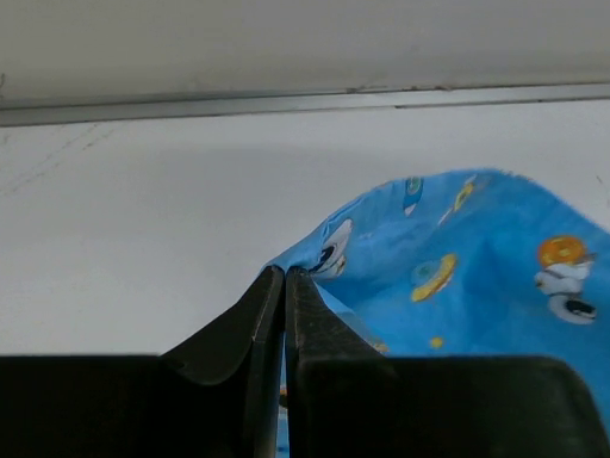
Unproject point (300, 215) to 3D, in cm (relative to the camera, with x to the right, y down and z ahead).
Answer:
(-0.5, -1.6, 54.9)

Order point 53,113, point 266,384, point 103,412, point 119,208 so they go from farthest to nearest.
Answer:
1. point 53,113
2. point 119,208
3. point 266,384
4. point 103,412

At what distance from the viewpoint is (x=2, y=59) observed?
1.673ft

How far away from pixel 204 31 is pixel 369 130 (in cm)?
23.1

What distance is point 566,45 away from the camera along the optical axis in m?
0.58

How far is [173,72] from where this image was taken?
0.56 m

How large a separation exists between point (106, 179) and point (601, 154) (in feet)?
2.05

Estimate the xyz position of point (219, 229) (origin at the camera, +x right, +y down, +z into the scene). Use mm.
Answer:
(-98, 1, 536)

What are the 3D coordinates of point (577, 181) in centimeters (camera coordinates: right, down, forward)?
(34.4, -5.9, 58.6)

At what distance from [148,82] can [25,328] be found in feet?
1.03

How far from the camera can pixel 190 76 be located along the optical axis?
1.870 ft

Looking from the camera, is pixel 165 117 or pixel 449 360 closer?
pixel 449 360

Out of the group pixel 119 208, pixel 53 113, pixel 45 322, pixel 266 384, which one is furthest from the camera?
pixel 53 113

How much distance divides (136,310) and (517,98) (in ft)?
1.82

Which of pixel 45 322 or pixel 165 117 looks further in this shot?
pixel 165 117

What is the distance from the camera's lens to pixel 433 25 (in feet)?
1.73

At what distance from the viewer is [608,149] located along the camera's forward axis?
1.986 ft

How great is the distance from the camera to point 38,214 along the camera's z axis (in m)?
0.53

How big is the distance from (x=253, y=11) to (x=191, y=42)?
0.08 metres

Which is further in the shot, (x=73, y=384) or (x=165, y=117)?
(x=165, y=117)

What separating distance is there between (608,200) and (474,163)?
172 millimetres

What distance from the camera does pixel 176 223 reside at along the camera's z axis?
0.54 meters

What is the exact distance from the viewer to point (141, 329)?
1.620ft
